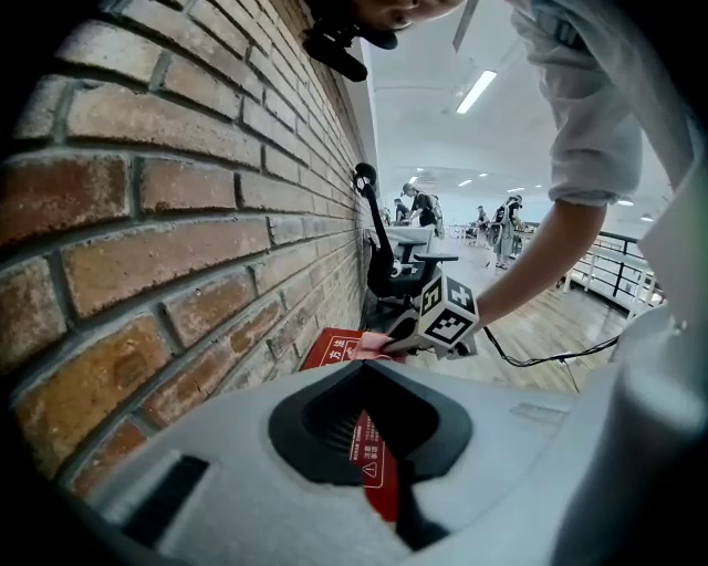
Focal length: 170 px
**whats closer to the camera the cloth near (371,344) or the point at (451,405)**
point at (451,405)

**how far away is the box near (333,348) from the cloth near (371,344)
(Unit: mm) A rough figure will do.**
88

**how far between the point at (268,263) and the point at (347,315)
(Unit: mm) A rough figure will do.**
612

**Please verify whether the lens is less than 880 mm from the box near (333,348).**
Yes.

